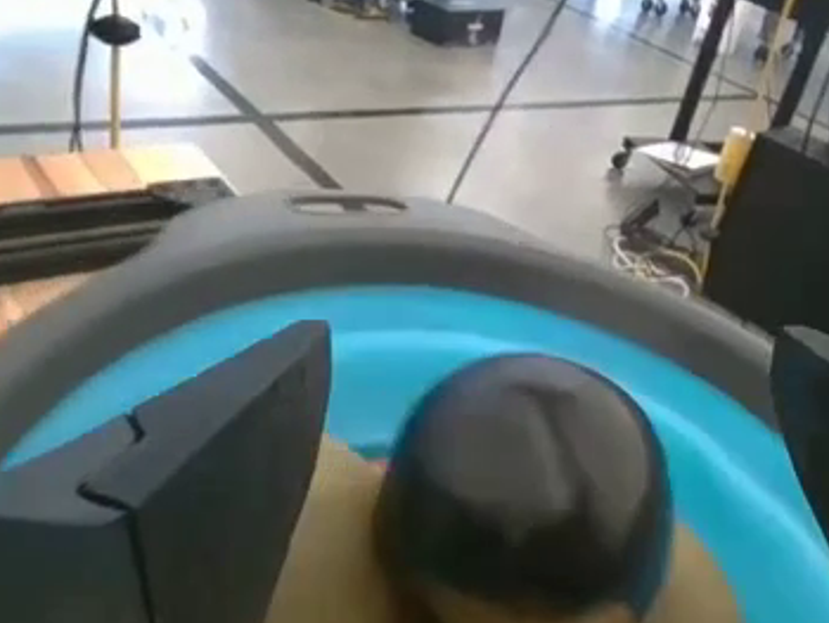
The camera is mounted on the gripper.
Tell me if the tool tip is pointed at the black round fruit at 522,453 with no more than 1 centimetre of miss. no
